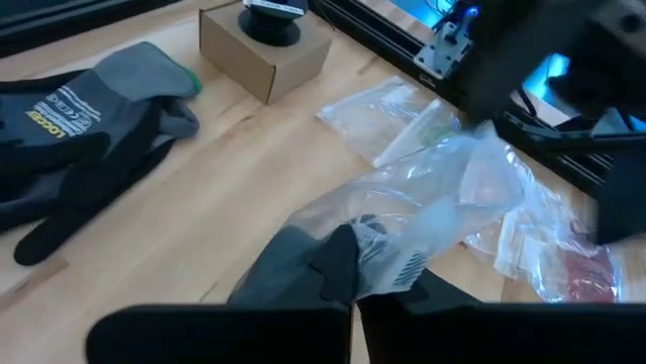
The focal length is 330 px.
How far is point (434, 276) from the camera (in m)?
0.069
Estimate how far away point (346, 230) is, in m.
0.097
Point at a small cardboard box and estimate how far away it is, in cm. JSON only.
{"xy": [270, 69], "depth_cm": 32.6}
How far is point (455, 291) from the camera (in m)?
0.063
